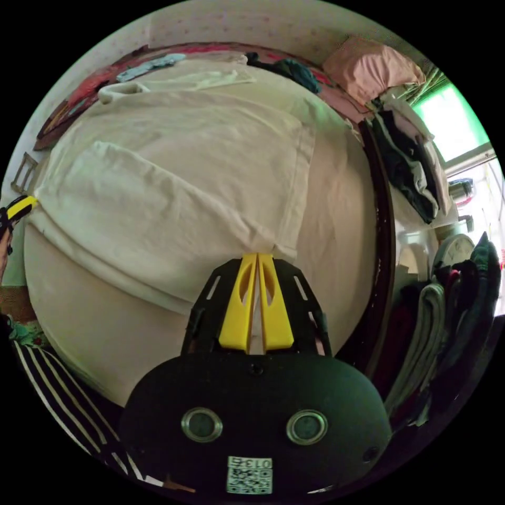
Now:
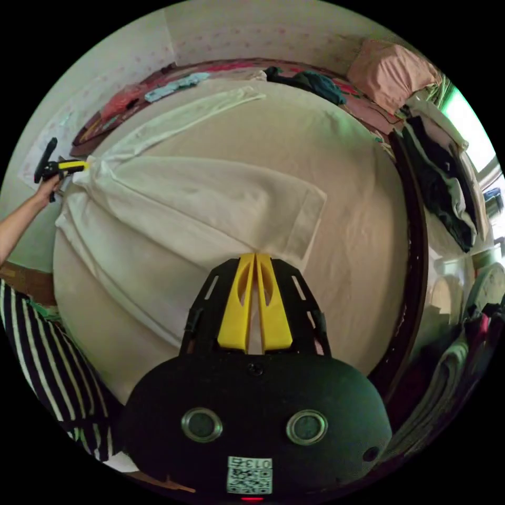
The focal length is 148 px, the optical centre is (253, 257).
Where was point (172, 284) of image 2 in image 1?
[178, 253]
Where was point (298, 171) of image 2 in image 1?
[285, 149]
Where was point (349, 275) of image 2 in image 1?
[334, 234]
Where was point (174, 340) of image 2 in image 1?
[187, 313]
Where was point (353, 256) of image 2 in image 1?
[335, 219]
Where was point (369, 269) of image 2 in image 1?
[348, 229]
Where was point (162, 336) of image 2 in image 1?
[172, 312]
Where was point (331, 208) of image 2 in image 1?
[315, 180]
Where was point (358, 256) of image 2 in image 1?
[339, 218]
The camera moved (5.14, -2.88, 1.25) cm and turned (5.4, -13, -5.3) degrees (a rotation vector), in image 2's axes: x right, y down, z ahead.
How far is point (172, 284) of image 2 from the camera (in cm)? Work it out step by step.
Same point in image 1: (178, 253)
Lens distortion: too large to triangulate
Depth ≈ 16.7 cm
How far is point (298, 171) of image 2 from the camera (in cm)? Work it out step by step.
Same point in image 1: (285, 149)
Lens distortion: too large to triangulate
Depth ≈ 20.1 cm
